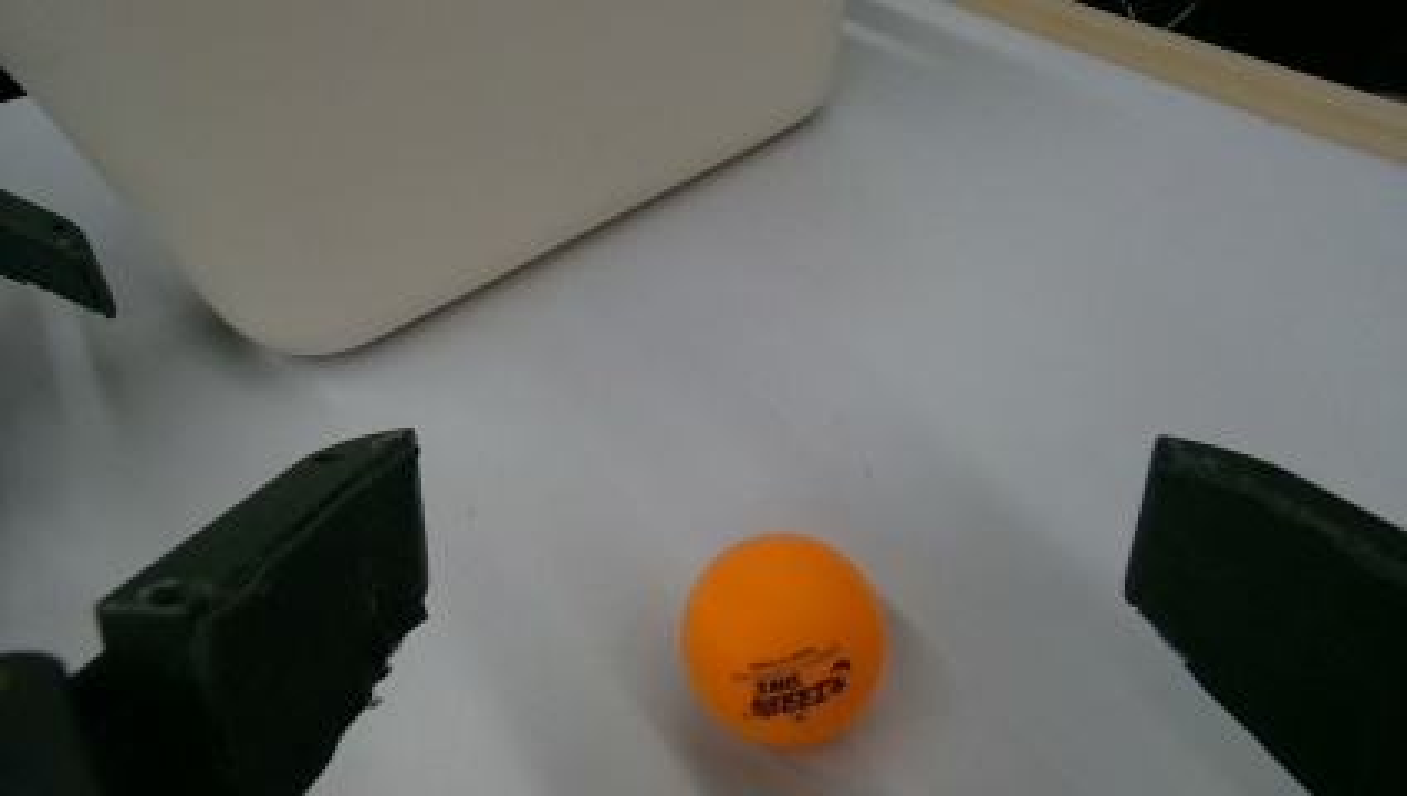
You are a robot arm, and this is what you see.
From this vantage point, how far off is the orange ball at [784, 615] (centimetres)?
12.9

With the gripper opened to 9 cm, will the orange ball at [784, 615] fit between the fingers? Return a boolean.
True

